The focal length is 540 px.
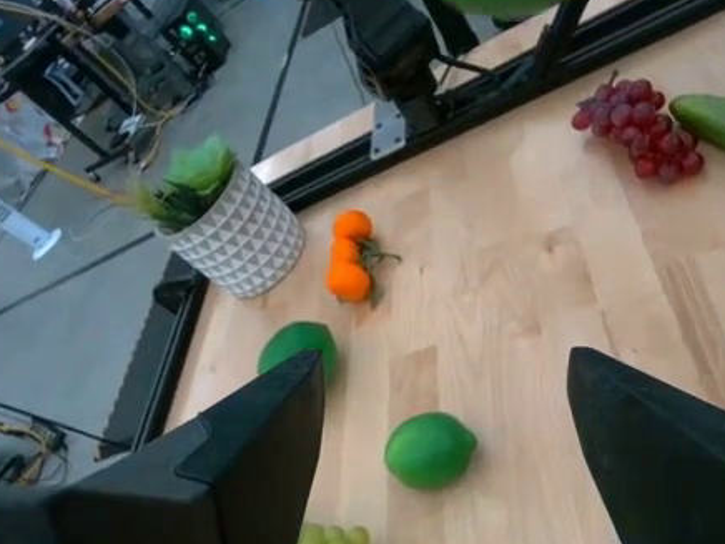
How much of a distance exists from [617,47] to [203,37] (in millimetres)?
4740

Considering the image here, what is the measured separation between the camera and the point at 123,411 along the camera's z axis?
2342 mm

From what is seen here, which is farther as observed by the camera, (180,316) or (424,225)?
(180,316)

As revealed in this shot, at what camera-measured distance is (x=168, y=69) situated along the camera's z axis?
463.0 cm

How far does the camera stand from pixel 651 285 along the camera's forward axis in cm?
38.5

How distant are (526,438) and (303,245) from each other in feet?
1.31

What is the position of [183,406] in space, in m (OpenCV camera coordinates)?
(-0.205, 0.156, 0.636)

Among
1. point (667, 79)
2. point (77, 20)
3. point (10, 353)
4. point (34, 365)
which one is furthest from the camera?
point (77, 20)

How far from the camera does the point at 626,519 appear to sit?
8.5 centimetres

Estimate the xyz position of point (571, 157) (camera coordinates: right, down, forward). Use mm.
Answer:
(205, -113, 513)

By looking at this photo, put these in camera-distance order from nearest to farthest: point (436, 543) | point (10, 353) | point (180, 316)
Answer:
point (436, 543), point (180, 316), point (10, 353)

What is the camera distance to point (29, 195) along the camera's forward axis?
546.0 centimetres

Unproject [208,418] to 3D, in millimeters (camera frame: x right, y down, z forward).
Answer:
(-21, 20, 74)

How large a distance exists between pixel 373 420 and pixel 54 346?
3327mm

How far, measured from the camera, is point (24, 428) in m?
2.71

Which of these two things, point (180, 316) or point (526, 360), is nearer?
point (526, 360)

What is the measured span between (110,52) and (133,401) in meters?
3.23

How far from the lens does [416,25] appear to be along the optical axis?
56.5cm

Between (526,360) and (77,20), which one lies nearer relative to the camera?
(526,360)

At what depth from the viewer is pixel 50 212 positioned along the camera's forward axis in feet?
15.89

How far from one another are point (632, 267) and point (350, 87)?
9.496 ft

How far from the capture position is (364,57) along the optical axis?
0.57 metres

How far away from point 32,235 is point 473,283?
462.0cm
